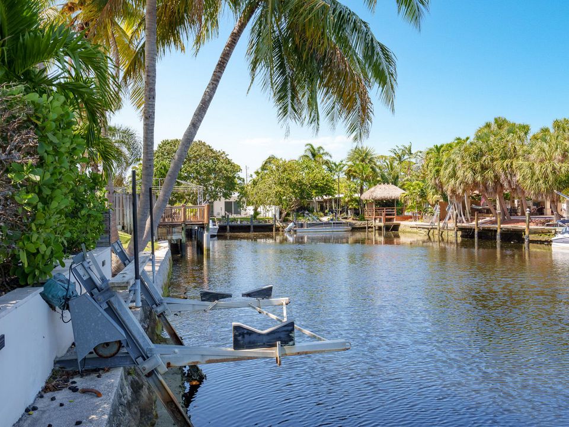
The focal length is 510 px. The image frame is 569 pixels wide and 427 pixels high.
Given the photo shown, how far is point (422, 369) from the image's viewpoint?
8709mm

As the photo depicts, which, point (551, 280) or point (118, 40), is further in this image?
point (551, 280)

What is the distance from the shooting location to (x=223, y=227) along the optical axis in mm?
50121

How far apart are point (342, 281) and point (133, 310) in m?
12.3

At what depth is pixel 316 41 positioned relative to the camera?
937cm

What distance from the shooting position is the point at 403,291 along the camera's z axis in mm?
16509

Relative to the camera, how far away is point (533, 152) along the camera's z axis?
3656cm

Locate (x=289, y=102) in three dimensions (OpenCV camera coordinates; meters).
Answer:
(0.12, -2.61, 11.90)

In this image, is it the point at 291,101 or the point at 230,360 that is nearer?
the point at 230,360

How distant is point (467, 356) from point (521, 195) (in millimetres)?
33197

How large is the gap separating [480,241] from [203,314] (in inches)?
1111

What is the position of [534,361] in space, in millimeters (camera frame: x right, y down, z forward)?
(4487, 2649, 9024)

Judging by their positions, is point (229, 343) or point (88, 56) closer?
point (88, 56)

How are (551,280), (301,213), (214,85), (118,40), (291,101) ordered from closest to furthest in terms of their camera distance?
(214,85) < (291,101) < (118,40) < (551,280) < (301,213)

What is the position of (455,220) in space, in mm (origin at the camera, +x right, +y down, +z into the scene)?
(13722, 546, 40498)

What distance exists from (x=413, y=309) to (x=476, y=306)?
1779 mm

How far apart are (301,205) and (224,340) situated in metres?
44.3

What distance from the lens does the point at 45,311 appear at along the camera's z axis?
16.7 ft

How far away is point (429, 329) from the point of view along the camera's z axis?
11369 millimetres

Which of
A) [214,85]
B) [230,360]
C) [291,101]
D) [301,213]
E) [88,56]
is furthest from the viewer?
[301,213]

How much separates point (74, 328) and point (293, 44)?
782cm

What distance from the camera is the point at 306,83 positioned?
11244 millimetres

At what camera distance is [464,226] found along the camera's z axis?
137ft
